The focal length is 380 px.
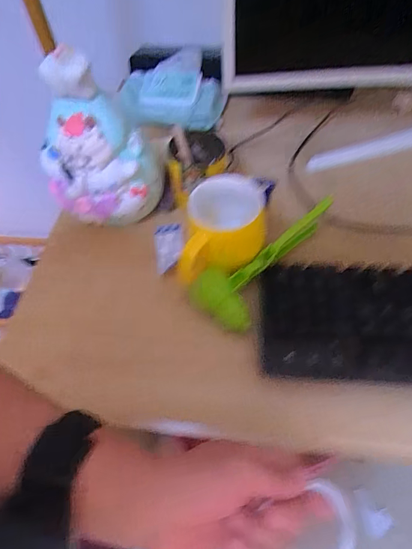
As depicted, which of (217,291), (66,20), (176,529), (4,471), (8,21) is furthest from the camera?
(66,20)

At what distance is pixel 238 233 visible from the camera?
1.282 ft

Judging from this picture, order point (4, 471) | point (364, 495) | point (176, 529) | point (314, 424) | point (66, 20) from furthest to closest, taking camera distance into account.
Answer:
point (364, 495) → point (66, 20) → point (314, 424) → point (4, 471) → point (176, 529)

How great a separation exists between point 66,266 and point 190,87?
36.8 centimetres

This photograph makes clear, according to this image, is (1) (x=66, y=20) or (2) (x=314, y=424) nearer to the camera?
(2) (x=314, y=424)

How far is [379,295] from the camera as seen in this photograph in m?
0.390

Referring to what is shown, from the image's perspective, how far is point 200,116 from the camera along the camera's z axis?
1.962 ft

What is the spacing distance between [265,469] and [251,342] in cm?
15.4

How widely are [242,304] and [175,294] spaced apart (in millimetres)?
78

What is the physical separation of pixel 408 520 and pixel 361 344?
823 millimetres

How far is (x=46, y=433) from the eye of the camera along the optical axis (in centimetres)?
25.5

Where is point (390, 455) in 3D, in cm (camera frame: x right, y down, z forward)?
(16.6, 16.3, 34.5)

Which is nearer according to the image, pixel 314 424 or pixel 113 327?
pixel 314 424

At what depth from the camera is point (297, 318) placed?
37.8cm

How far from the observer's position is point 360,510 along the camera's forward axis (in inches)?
36.97

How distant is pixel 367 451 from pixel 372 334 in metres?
0.106

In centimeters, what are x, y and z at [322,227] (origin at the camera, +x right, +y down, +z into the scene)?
(14.3, -5.8, 47.4)

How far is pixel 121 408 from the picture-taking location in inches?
14.83

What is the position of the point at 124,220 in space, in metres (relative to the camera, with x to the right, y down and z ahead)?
(-0.108, -0.071, 0.507)

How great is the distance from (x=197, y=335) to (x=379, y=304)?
18.7 cm

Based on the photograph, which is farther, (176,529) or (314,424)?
(314,424)

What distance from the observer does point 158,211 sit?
514 millimetres

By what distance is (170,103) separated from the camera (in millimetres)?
622
